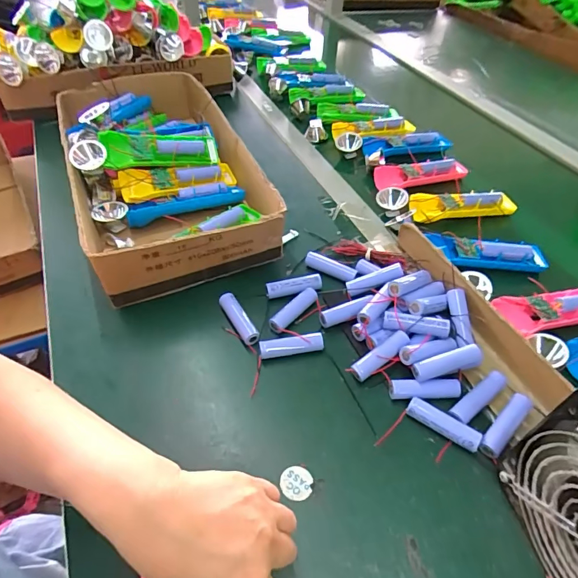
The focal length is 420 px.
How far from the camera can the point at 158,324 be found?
18.48 inches

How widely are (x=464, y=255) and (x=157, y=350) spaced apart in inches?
15.24

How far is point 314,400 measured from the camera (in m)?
0.409

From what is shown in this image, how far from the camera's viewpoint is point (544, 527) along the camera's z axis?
307 mm

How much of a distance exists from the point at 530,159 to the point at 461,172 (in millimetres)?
240

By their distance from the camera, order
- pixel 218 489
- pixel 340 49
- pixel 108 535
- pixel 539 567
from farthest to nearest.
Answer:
pixel 340 49
pixel 539 567
pixel 218 489
pixel 108 535

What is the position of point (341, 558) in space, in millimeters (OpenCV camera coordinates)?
(40, 203, 320)

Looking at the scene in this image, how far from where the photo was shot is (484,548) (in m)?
0.327

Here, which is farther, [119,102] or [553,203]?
[553,203]

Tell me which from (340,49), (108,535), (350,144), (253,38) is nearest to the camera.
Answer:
(108,535)

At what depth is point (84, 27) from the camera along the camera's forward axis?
73.2cm

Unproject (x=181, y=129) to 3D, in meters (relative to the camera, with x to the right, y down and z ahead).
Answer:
(-0.162, -0.239, 0.636)

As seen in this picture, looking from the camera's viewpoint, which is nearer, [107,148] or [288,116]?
[107,148]

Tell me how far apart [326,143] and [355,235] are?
26.8 centimetres

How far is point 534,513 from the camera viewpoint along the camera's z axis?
31.6 cm

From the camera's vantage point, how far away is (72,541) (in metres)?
0.316

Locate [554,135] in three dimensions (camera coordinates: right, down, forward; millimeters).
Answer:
(494, -286, 789)

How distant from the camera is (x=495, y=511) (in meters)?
0.346

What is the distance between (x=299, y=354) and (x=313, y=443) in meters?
0.097

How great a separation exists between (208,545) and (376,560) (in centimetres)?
15.5

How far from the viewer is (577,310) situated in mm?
477

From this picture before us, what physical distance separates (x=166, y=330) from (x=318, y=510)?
0.241m

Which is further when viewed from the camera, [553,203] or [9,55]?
[553,203]
